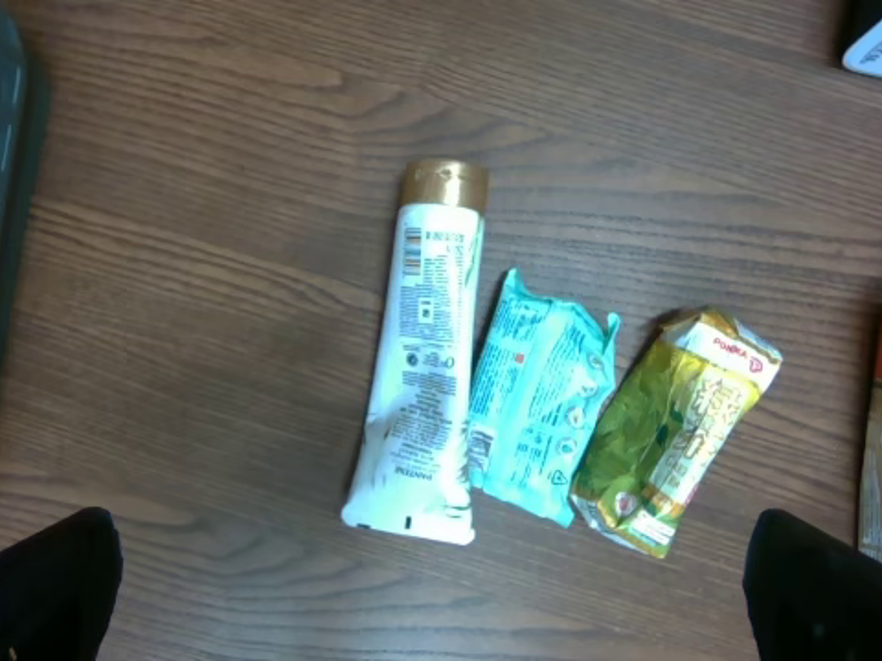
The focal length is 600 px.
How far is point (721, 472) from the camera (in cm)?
36.7
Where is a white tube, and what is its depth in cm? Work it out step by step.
Pixel: (410, 485)
Edges: (406, 535), (467, 165)
Span in pixels = sqrt((467 - 406)^2 + (535 - 165)^2) = 375 px
Actual span ≈ 21.0 cm
Depth = focal length * actual span / span in pixels = 600 * 21.0 / 375 = 33.6 cm
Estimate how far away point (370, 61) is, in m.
0.365
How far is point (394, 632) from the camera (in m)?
0.367
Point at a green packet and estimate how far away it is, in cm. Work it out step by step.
Pixel: (544, 375)
Edges: (505, 501), (570, 304)
Span in pixels = sqrt((570 - 505)^2 + (501 - 304)^2) = 207 px
Actual span ≈ 12.0 cm
Depth = focal length * actual span / span in pixels = 600 * 12.0 / 207 = 34.8 cm
